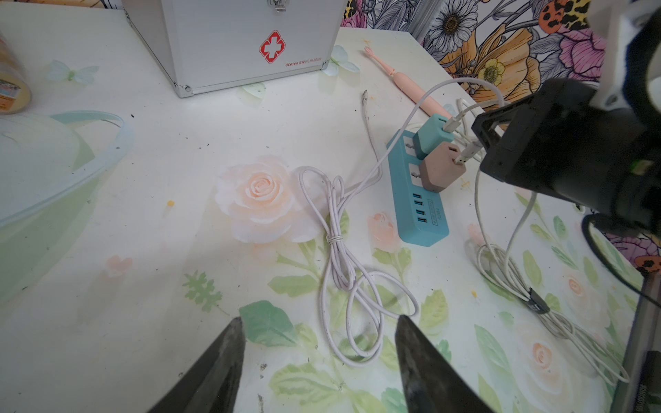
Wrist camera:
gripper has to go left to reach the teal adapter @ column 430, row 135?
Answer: no
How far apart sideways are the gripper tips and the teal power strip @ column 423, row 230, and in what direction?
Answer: right 11.7 cm
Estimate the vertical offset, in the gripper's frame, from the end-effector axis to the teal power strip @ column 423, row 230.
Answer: down 6.4 cm
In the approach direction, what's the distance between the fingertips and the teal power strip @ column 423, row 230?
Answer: 16.4 cm
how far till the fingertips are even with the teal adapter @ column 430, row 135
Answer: 25.0 cm
